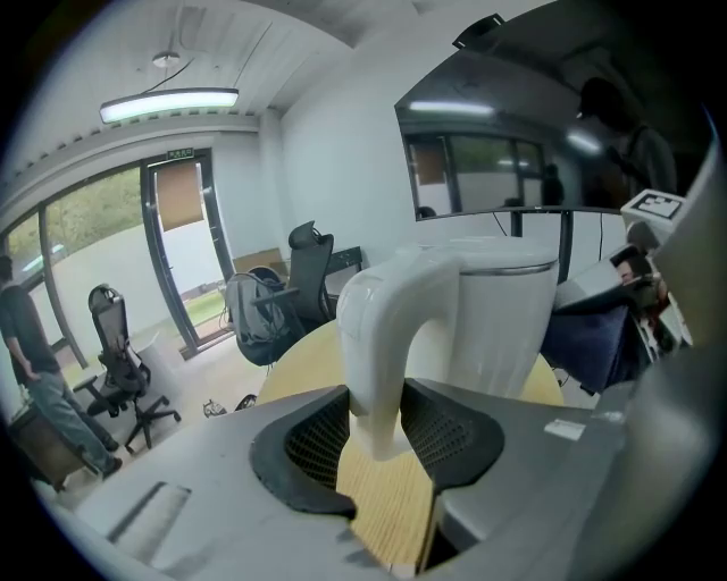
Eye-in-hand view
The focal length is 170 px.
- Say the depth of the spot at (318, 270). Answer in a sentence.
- From the lens, the spot at (318, 270) is about 3.3 ft away.
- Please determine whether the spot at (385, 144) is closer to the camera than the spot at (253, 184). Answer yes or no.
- yes
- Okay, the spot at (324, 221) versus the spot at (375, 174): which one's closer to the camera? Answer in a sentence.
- Between the spot at (324, 221) and the spot at (375, 174), the one more in the foreground is the spot at (375, 174).
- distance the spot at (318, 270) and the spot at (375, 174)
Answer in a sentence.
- In the real scene, the spot at (318, 270) and the spot at (375, 174) are separated by 2.6 ft, point to point.
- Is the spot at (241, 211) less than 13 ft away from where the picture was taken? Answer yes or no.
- yes
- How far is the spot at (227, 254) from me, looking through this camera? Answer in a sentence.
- The estimated depth of the spot at (227, 254) from the camera is 5.9 ft.
